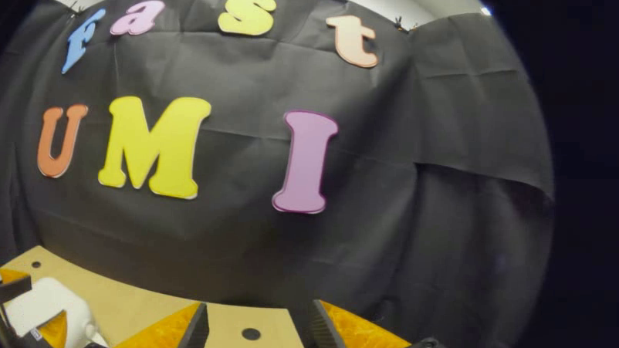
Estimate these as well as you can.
| the spot at <80, 213> z distance from camera (millimeters) | 552 |
| distance camera to the spot at <229, 261> (millimeters) | 694 |
| camera range to the spot at <319, 228> (millimeters) | 785 |
| the spot at <275, 100> depth (millimeters) | 733 |
| the spot at <350, 187> distance to camera (millimeters) | 824 |
| dist the spot at <319, 228> to the spot at <244, 124> (millimeters) | 422 |
| distance camera to the spot at <151, 170> (millimeters) | 632 |
| the spot at <244, 124> depth (millimeters) | 698 |
